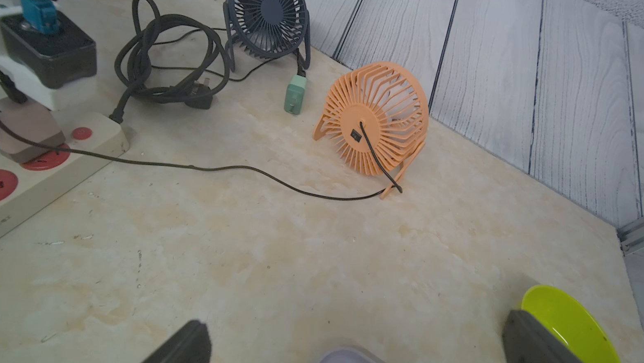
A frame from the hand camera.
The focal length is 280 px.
In a depth map where nearer surfaces are rendered brighter, which of the pink plug adapter at (26, 131) or the loose green plug at (296, 95) would appear darker?
Answer: the loose green plug
From the camera's perspective, if the gripper moves sideways to knock the loose green plug at (296, 95) aside, is the gripper side farthest from the loose green plug at (296, 95) its left or right?
Answer: right
After a 180-degree roll of the camera about its lens axis, is the pink plug adapter at (26, 131) pictured to the right or left of the orange desk fan at (375, 116)?
Answer: right
Someone meant to say 'the left one' of the pink plug adapter at (26, 131) and the orange desk fan at (375, 116), as the camera sees them, but said 'the right one' by mistake. Which did they intend, the orange desk fan at (375, 116) or the pink plug adapter at (26, 131)?
Answer: the pink plug adapter
Would a depth camera at this viewpoint give the pink plug adapter at (26, 131) a lesser depth reading than the loose green plug at (296, 95)?
Answer: yes
